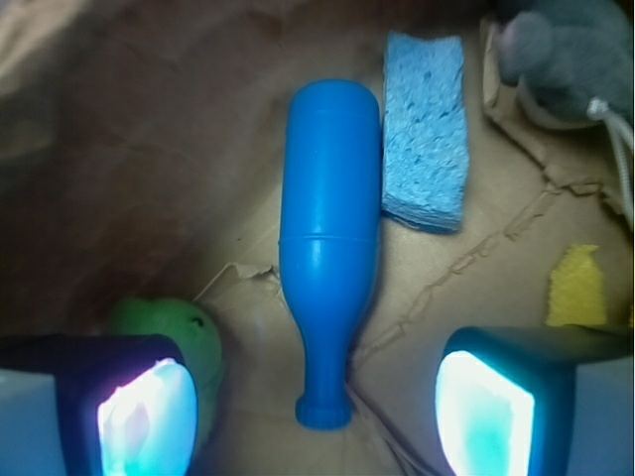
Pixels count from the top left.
How broad is the bottle? In inches, please. The bottle is approximately 1.3 inches in width.
Before I go further, how long is the bottle? In inches, please. A ruler laid along the bottle would read about 4.3 inches.
